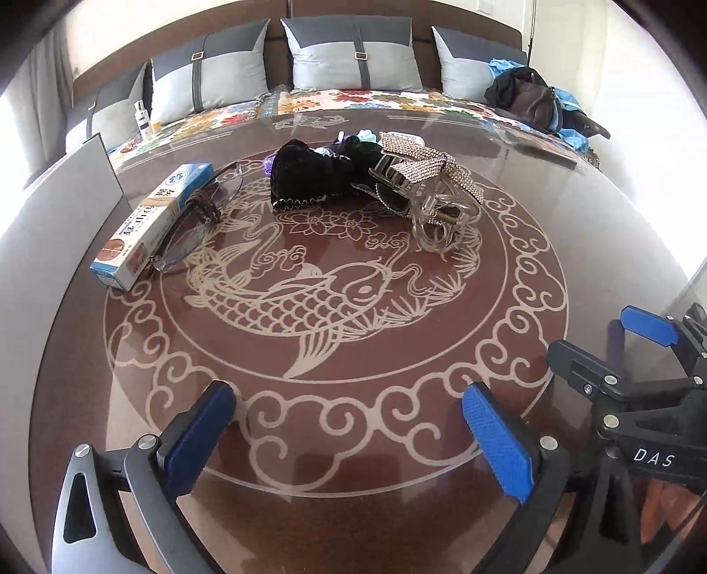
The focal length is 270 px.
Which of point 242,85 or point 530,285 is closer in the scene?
point 530,285

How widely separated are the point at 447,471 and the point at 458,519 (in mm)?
23

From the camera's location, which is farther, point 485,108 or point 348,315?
point 485,108

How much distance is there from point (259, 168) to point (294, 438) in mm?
252

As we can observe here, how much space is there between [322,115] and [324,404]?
43.9 cm

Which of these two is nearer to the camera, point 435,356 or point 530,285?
point 435,356

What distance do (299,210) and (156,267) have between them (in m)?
0.116

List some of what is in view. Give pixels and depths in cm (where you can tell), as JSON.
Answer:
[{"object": "round brown table", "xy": [597, 247]}, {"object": "blue-and-white box", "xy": [150, 220], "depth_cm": 16.0}, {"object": "grey box wall", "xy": [57, 211]}, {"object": "dark bag", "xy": [530, 97]}, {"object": "rhinestone bow", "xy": [428, 194], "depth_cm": 14.2}]

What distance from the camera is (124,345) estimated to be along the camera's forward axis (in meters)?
0.125

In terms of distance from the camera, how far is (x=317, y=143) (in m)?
0.281

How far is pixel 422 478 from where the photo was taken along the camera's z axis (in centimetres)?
9.2

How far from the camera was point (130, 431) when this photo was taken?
96 millimetres

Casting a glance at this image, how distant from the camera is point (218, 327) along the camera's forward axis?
13.4 cm

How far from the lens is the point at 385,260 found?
0.162 metres

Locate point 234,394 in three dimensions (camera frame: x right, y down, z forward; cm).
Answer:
(-5.1, 4.1, 11.3)

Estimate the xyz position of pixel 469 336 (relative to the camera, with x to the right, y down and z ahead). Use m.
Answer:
(0.064, 0.016, 0.131)

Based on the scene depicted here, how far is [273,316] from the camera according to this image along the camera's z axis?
0.138m

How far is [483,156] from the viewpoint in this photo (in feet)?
0.913
